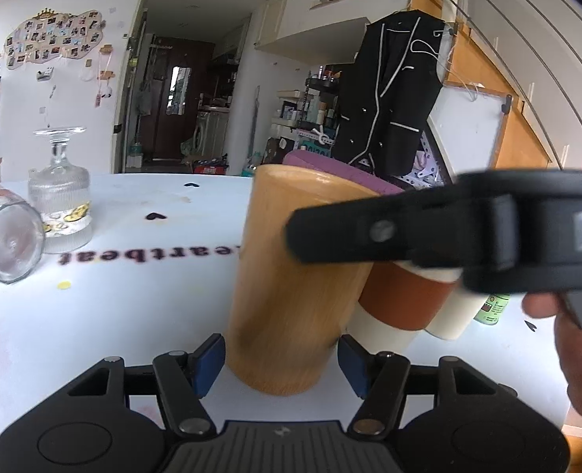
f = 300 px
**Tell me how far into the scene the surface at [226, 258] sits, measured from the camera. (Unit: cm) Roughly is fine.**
29

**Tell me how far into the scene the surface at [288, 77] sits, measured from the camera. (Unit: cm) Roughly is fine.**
226

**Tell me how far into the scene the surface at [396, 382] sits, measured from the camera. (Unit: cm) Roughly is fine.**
7

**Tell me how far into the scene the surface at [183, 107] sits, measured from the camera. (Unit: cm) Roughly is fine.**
386

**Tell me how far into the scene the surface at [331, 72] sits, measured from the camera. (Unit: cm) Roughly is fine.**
150

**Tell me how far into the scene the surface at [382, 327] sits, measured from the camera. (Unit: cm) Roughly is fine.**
19

